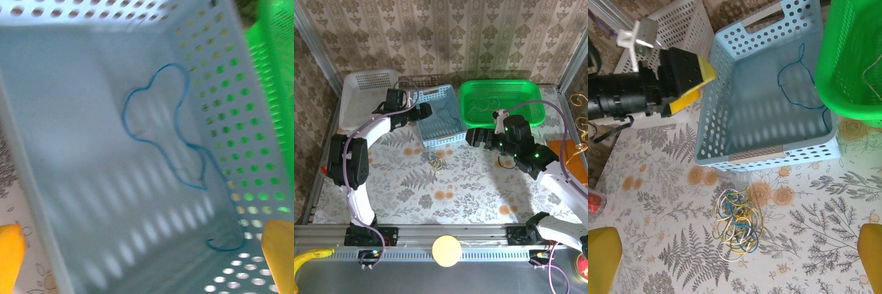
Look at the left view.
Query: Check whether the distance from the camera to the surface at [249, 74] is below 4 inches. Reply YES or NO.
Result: NO
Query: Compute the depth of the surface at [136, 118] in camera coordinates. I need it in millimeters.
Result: 235 millimeters
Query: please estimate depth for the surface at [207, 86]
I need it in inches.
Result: 10.1 inches
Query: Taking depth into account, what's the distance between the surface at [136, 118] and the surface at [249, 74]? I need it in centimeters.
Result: 11.3 centimeters
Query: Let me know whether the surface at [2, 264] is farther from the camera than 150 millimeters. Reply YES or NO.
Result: NO
